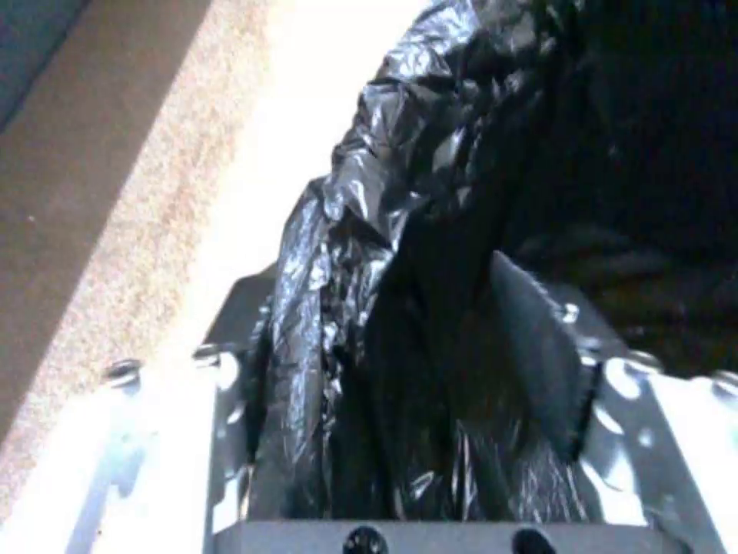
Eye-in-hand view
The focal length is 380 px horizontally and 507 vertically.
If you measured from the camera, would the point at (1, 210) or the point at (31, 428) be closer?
the point at (31, 428)
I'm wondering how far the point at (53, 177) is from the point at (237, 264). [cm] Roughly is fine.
28 cm
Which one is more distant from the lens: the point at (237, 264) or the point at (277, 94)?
the point at (277, 94)
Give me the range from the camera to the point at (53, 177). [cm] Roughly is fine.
47 cm
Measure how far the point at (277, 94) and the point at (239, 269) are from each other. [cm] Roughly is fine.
20 cm
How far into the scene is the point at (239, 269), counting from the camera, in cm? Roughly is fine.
41 cm
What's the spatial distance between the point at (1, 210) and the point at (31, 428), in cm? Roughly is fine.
23 cm
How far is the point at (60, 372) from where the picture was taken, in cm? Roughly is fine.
39 cm
